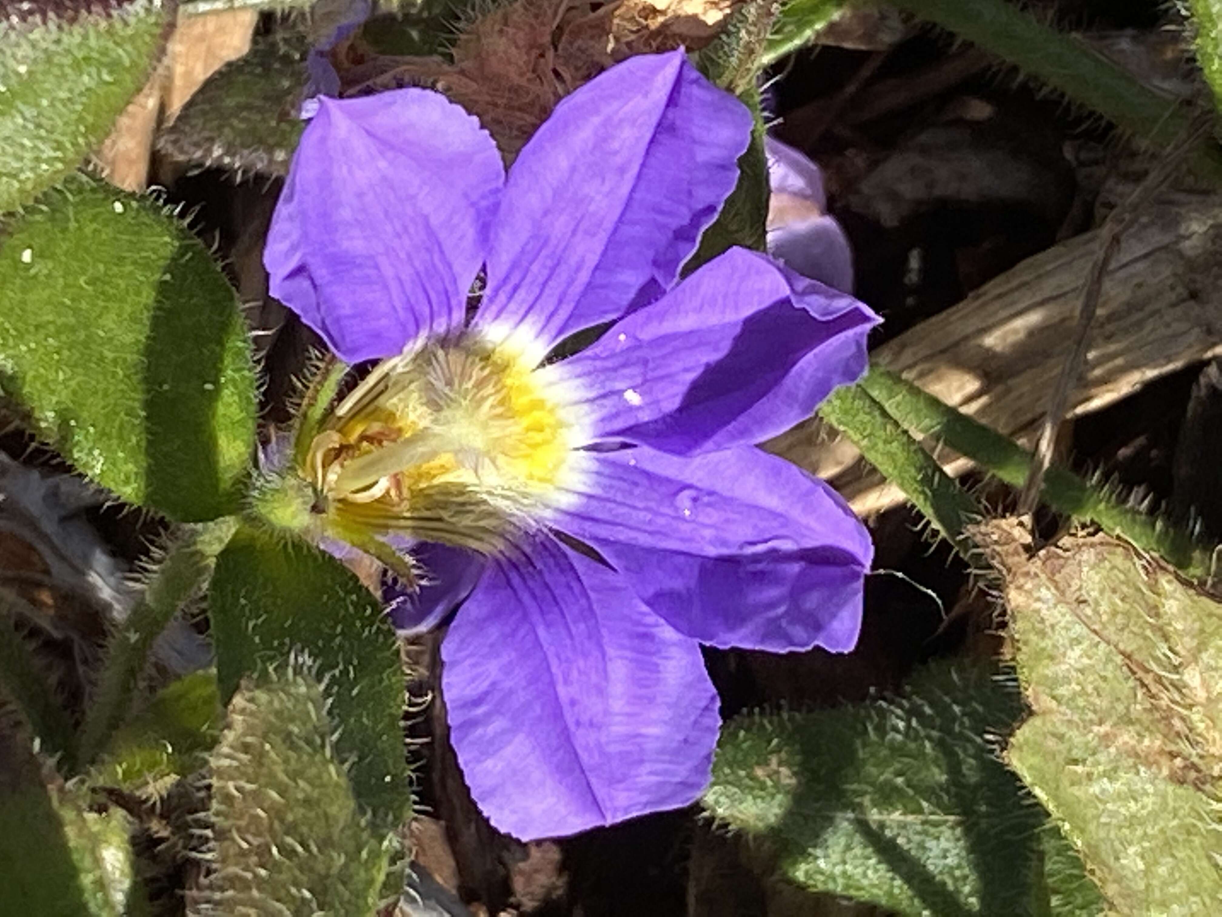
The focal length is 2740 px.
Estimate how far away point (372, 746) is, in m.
0.093
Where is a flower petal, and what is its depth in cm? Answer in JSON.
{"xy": [717, 358], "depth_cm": 9.2}
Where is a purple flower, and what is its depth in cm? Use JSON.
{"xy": [583, 438], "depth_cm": 9.5}
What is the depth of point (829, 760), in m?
0.112
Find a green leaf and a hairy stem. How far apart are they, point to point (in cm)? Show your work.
Green leaf: at (331, 636), depth ≈ 9.5 cm
Hairy stem: at (1019, 467), depth ≈ 11.5 cm
Difference in the image plane ≈ 2.7 cm
Depth difference = 11.5 − 9.5 = 2.0 cm
Straight-line distance = √(difference in the image plane² + depth difference²) = √(2.7² + 2.0²) = 3.4 cm
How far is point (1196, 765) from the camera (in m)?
0.100
